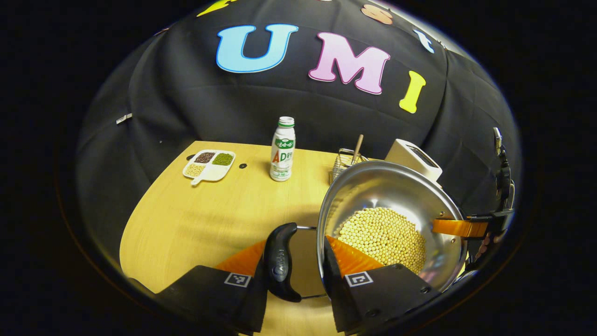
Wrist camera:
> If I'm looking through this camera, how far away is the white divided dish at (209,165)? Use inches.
It's roughly 16.7 inches from the lens.
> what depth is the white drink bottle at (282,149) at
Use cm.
The depth is 37.6 centimetres.
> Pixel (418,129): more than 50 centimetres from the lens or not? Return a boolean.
true
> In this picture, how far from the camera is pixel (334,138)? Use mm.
About 710 millimetres.
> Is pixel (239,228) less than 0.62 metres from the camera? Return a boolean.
true
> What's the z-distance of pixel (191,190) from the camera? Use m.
0.348 metres.
